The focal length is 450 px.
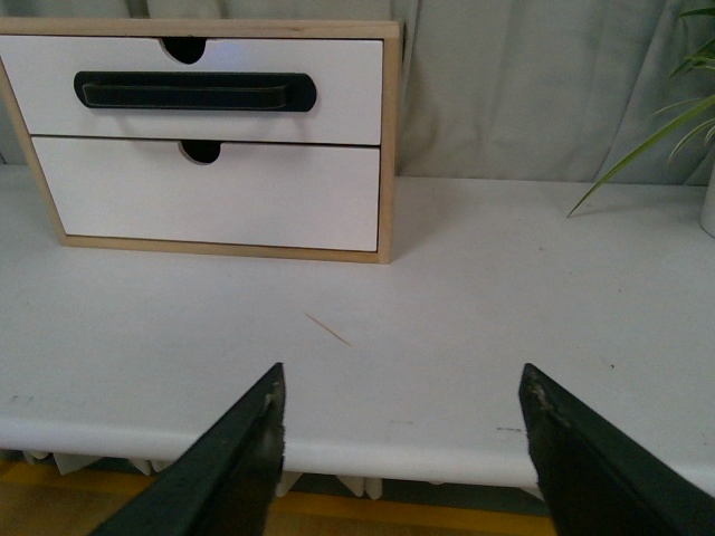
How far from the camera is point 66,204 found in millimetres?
434

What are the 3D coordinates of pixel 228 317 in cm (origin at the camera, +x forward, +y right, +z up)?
(36.7, -10.7, -3.7)

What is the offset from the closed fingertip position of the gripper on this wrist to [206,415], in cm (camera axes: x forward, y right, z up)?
(18.0, -10.4, -6.8)

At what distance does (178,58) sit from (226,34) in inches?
1.91

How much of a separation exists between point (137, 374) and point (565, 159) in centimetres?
60.3

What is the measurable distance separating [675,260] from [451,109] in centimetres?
32.5

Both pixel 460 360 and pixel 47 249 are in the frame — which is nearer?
pixel 460 360

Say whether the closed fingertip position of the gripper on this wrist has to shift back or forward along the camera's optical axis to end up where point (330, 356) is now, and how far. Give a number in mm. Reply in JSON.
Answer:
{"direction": "forward", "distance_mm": 229}

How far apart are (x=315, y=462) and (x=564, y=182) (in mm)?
569

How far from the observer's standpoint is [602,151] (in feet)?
2.038

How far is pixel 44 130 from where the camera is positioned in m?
0.392

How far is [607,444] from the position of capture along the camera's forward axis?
72 millimetres

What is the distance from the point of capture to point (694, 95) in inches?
22.05

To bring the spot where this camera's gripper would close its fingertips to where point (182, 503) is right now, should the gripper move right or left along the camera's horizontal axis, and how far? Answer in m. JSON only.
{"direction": "left", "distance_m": 0.032}

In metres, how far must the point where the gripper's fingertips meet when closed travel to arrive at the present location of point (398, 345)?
0.244

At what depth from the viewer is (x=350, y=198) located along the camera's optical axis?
1.321 feet

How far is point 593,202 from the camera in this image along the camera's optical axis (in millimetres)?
586

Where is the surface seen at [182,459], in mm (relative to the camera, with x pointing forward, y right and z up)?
(69, -28, -29)

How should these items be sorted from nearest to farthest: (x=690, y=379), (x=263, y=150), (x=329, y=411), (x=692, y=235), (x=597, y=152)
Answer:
(x=329, y=411) < (x=690, y=379) < (x=263, y=150) < (x=692, y=235) < (x=597, y=152)

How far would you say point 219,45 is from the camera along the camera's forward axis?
0.342 meters

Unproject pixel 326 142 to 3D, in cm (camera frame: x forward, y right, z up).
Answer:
(37.6, -2.6, 11.1)

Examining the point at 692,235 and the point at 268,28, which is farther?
the point at 692,235

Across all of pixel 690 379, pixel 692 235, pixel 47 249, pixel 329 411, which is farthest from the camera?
pixel 692 235

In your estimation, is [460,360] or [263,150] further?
[263,150]

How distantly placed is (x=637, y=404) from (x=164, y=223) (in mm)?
425

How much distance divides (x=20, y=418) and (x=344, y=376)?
20.8cm

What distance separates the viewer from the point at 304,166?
0.391m
